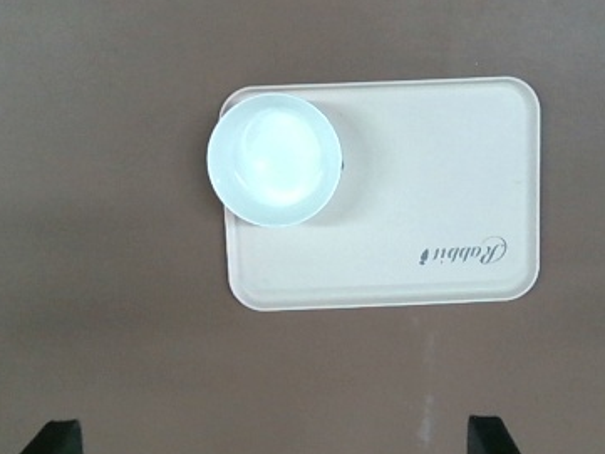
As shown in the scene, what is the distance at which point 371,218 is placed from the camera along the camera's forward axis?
0.637m

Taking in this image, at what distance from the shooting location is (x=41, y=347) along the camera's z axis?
2.198 ft

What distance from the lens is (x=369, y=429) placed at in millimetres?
682

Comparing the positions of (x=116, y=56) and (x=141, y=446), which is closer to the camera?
(x=116, y=56)

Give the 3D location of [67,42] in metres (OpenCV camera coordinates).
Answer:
(-0.222, -0.175, 0.608)

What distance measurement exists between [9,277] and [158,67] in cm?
25.8

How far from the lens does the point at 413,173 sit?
2.056 feet

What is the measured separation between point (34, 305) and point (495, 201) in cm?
46.9

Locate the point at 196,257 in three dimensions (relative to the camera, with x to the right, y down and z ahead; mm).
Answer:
(-104, 29, 648)

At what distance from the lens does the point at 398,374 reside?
2.195 ft

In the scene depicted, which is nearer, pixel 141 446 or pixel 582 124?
pixel 582 124

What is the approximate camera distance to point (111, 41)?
60.7 centimetres

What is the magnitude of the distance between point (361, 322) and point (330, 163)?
0.171m

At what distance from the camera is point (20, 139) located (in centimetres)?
62.8

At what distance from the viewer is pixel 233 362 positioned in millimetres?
670

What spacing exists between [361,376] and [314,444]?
0.292 ft

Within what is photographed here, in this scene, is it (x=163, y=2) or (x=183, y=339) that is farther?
(x=183, y=339)

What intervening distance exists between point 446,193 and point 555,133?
0.120m

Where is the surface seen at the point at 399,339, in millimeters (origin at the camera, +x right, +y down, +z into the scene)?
(98, 113, 661)

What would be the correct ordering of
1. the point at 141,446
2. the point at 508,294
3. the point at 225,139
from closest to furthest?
the point at 225,139, the point at 508,294, the point at 141,446

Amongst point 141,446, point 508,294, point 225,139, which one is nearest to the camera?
point 225,139

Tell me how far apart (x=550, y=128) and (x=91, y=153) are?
44.4 cm

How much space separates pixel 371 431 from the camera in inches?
26.85
